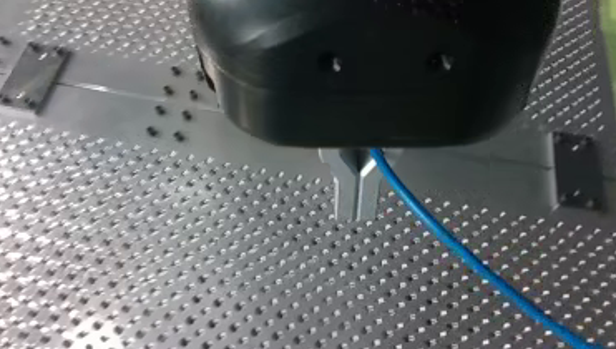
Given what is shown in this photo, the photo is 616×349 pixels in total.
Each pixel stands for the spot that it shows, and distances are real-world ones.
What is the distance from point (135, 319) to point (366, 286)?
217 millimetres

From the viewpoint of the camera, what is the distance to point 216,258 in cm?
49.3

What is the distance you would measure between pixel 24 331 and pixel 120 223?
12.6 cm

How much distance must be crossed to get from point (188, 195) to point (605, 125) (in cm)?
48.9

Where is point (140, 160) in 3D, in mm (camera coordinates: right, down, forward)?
(-180, -15, 547)

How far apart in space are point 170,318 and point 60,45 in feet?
1.214

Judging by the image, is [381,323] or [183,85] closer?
[381,323]

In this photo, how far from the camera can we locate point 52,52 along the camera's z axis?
60.9 centimetres

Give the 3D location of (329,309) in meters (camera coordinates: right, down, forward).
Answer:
(0.020, 0.128, 0.471)

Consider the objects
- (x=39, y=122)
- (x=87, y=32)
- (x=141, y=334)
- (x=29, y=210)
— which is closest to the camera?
(x=141, y=334)

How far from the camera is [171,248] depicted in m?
0.496

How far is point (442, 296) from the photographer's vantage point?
1.586 feet

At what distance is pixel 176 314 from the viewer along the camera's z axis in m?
0.463

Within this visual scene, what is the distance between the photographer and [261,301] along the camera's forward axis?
0.473m

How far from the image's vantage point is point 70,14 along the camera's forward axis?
0.648m

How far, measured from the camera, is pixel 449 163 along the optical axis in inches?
22.13

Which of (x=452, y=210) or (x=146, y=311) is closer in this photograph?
(x=146, y=311)
